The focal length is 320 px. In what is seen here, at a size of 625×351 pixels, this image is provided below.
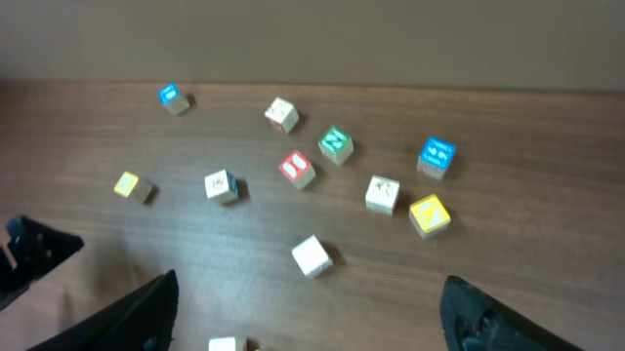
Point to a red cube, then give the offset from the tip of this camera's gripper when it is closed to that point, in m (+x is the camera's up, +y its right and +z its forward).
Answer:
[297, 168], offset (0.043, -0.014, 0.285)

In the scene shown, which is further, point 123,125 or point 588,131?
point 123,125

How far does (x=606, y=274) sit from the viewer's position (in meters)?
0.292

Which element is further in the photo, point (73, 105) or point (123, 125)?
point (73, 105)

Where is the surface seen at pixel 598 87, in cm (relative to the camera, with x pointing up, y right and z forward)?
(9.9, 32.5, 35.4)

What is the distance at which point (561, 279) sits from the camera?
11.76 inches

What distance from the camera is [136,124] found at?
1.695 ft

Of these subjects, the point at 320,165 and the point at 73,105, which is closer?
the point at 320,165

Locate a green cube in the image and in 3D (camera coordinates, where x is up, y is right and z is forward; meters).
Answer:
[336, 144], at (0.036, 0.032, 0.379)

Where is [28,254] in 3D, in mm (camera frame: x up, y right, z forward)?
(-77, -268, 300)

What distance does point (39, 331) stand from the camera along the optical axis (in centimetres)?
40.6

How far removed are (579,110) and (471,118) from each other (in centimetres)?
11.4

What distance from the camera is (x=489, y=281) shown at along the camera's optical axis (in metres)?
0.312

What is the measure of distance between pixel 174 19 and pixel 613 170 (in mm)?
529

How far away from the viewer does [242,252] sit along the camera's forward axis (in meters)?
0.385

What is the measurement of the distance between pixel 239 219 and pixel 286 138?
125mm

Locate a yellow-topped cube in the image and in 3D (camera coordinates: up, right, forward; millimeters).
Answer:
(429, 214), at (-41, 122, 323)

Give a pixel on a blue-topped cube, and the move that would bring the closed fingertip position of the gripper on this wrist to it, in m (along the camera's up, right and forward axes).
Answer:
[437,155], offset (0.056, 0.138, 0.248)

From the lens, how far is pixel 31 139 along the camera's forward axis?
565 millimetres

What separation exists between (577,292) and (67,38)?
0.730 metres

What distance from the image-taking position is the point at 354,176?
38.9 centimetres
